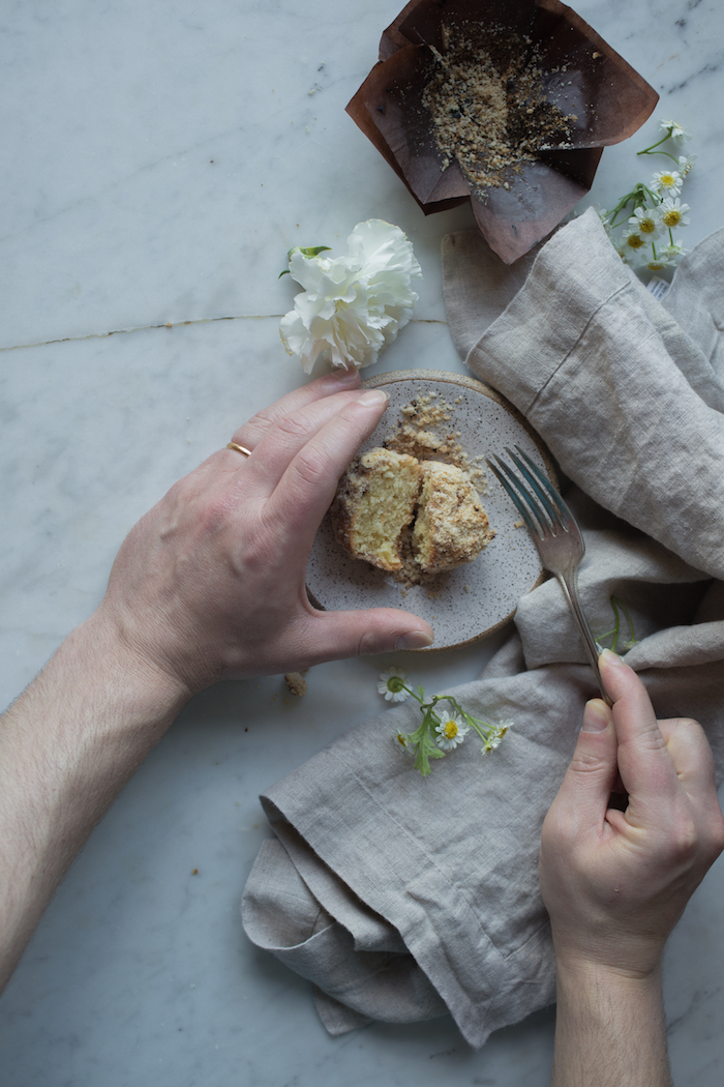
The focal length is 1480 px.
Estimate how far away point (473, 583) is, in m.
0.778
